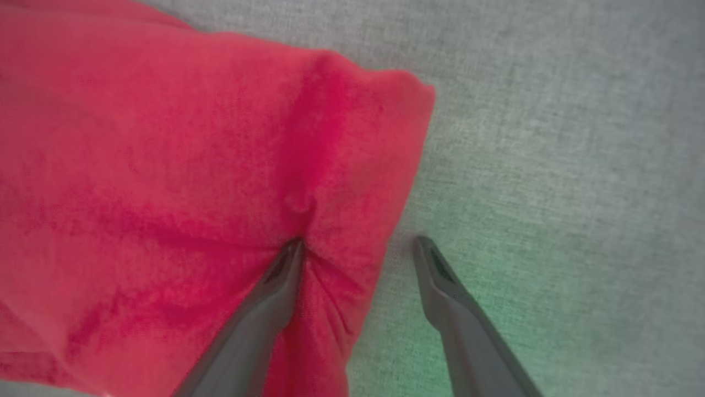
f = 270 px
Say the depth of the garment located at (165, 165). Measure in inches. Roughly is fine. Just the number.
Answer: 4
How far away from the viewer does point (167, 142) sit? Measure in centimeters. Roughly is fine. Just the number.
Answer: 10
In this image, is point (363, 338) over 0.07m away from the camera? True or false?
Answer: true
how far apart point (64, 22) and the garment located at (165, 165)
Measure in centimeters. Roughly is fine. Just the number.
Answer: 7
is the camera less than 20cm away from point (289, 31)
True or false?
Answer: true
